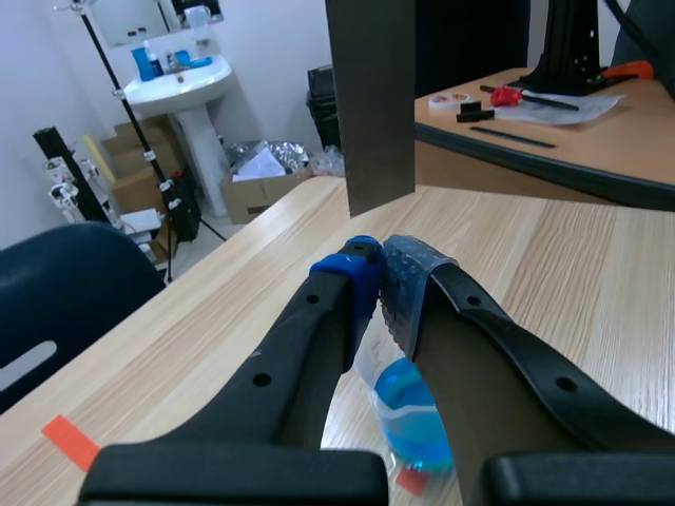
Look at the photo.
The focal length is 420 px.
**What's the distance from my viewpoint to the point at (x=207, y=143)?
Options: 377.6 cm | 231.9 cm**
231.9 cm

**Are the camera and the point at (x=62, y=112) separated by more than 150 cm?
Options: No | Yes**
Yes

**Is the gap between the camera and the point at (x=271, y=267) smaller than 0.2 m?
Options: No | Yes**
No

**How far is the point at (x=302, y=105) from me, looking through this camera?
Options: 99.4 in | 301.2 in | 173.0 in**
99.4 in

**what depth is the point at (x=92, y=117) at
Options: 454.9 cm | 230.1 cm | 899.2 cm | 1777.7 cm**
230.1 cm

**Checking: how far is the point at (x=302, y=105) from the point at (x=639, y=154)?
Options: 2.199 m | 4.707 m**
2.199 m

